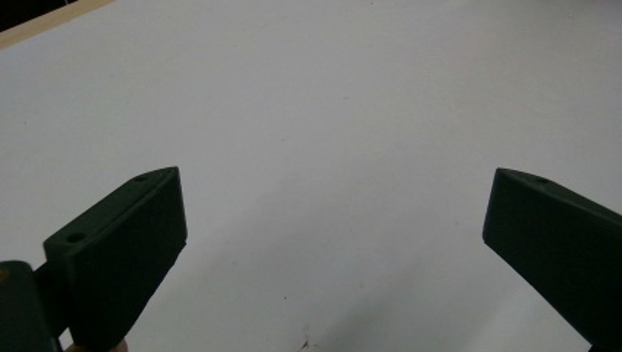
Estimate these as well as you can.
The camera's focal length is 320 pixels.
Question: I'm wondering how far point 446,22 is from point 361,84. Answer in millimeters. No need to be exact.
Answer: 109 mm

Question: Less than 200 mm between the lens and point 446,22? Yes or no?
Answer: No

Question: How far into the scene is point 276,56, counting from the camera in millimeters? No need to be exact.
Answer: 272 mm

Question: I want to know how far point 392,182 is from the camera. Answer in millimeters. No need to be exact.
Answer: 192 mm

